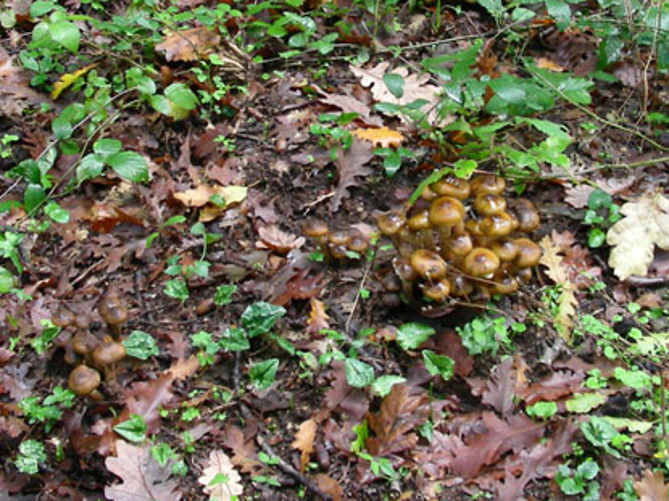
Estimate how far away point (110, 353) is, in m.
1.257
